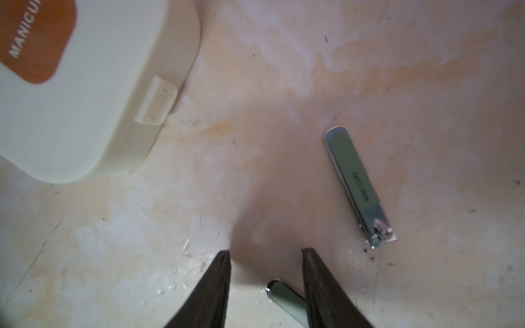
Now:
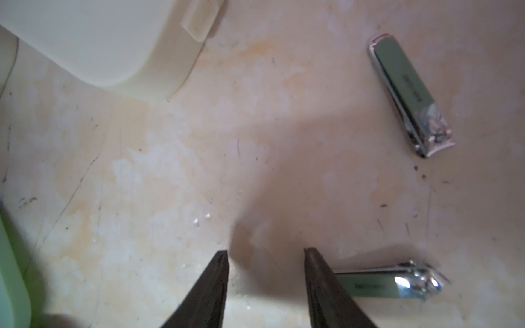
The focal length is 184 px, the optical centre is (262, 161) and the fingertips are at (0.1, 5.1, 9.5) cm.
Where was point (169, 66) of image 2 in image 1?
[128, 150]
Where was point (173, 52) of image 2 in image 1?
[129, 142]
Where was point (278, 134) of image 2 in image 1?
[239, 212]
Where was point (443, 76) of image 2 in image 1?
[391, 170]
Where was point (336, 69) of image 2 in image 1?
[294, 155]
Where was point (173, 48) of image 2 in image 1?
[129, 139]
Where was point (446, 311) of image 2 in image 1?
out of view
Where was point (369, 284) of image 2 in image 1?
out of view
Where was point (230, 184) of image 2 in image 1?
[193, 256]
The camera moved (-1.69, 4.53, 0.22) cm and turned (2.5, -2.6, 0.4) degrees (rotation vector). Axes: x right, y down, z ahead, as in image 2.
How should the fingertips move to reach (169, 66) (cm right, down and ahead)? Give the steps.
Same point in image 1: (128, 150)
Lens distortion: small
With the camera's turn undone = (128, 150) rotated by (-2.5, 2.6, -0.4) degrees = (141, 159)
Parallax in y = 159 - 66 = 93 px
Pixels from centre = 159 - 161 = -2 px
Depth = (focal length * move down - pixels from centre * move ahead) / parallax = (184 * 4.53 - (-2) * 0.22) / 93 = (833.52 - (-0.44)) / 93 = 833.96 / 93 = 9.0 cm
Right of the camera ≈ -4.5 cm
Down from the camera ≈ -4.4 cm
Offset = (right, down, depth) - fingertips = (-4.5, -4.4, 9.0) - (0.1, 5.1, 9.5) = (-4.6, -9.5, -0.5) cm
Between the fingers? no
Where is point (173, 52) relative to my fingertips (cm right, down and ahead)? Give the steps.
Same point in image 1: (129, 142)
Lens distortion: small
With the camera's turn undone = (129, 142) rotated by (-2.5, 2.6, -0.4) degrees = (142, 151)
Parallax in y = 151 - 52 = 99 px
Pixels from centre = 151 - 161 = -10 px
Depth = (focal length * move down - pixels from centre * move ahead) / parallax = (184 * 4.53 - (-10) * 0.22) / 99 = (833.52 - (-2.2)) / 99 = 835.72 / 99 = 8.4 cm
Right of the camera ≈ -4.1 cm
Down from the camera ≈ -4.7 cm
Offset = (right, down, depth) - fingertips = (-4.1, -4.7, 8.4) - (0.1, 5.1, 9.5) = (-4.2, -9.8, -1.1) cm
Between the fingers? no
